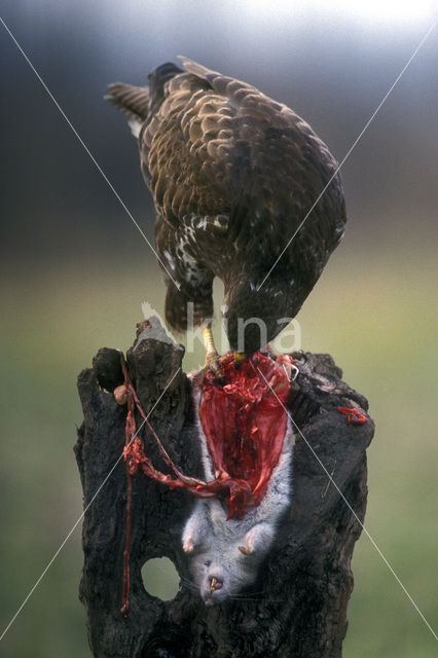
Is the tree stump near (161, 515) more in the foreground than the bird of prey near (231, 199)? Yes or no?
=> Yes
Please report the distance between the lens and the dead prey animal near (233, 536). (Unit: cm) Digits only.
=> 86.3
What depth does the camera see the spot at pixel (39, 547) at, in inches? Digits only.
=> 41.7
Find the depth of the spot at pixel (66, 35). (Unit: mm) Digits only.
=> 994
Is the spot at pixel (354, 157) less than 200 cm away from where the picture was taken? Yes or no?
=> Yes
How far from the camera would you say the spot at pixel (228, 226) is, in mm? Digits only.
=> 1070
